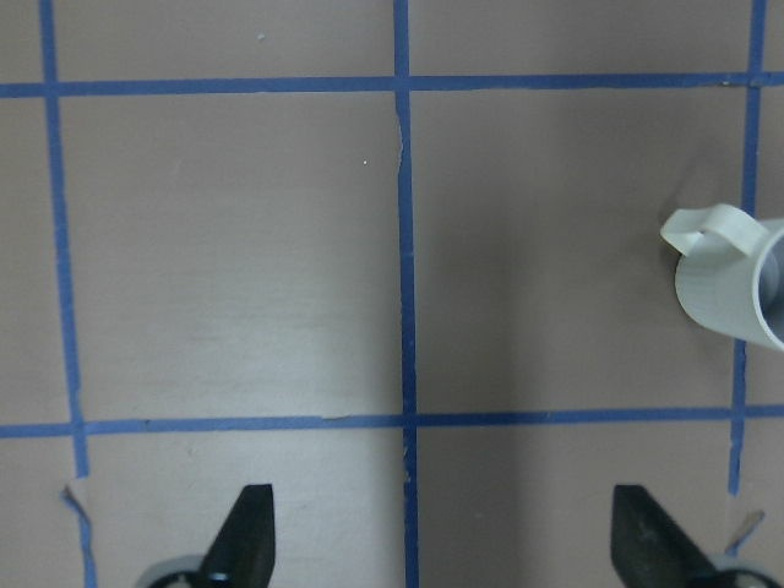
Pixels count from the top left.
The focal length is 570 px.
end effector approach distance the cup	18.2 cm
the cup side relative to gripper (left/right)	right
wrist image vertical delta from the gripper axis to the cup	up by 5.5 cm
